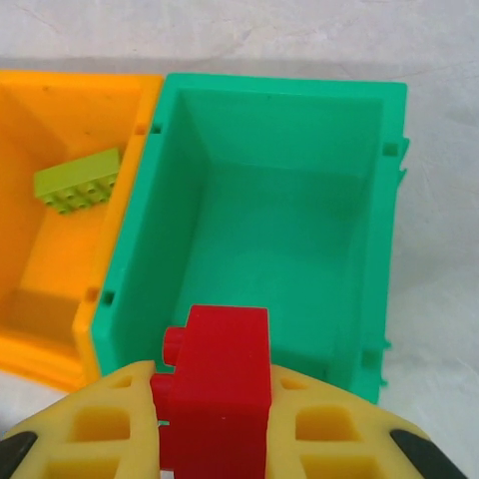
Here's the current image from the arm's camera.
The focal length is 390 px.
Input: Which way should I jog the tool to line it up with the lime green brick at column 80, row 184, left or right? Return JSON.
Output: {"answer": "left"}
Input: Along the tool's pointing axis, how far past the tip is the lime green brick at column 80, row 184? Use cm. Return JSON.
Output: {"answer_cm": 18.2}
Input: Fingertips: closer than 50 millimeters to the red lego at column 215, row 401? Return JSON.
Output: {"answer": true}
